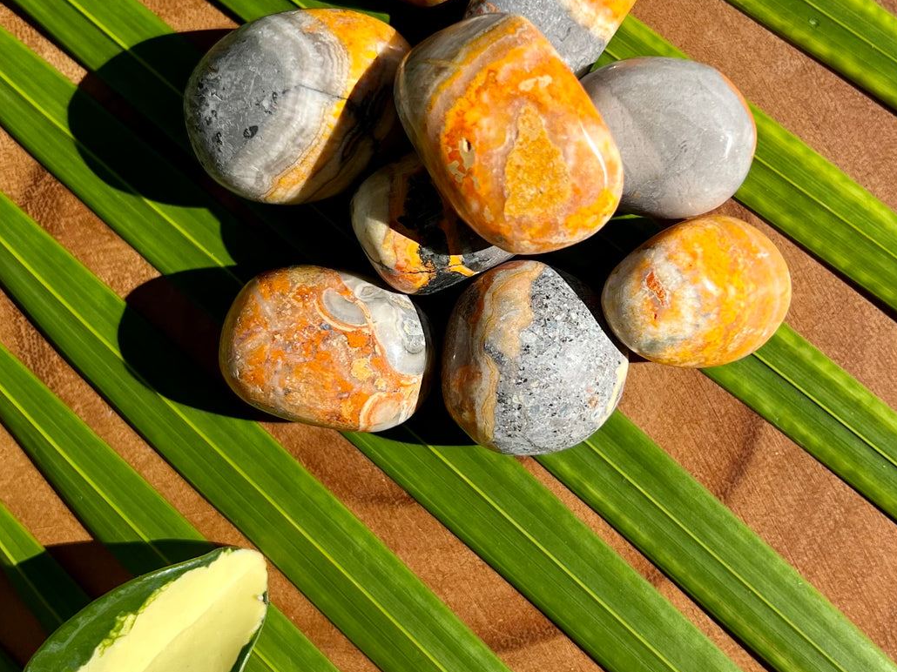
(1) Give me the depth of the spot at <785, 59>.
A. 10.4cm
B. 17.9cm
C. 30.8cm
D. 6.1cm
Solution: B
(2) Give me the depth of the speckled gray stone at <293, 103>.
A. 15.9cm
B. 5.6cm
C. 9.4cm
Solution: A
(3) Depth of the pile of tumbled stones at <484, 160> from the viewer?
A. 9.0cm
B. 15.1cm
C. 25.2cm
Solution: B
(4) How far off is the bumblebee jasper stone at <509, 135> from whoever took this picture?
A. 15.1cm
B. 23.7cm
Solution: A
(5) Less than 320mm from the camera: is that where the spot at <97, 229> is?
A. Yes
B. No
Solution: A
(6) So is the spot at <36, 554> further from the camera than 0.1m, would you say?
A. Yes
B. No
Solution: A
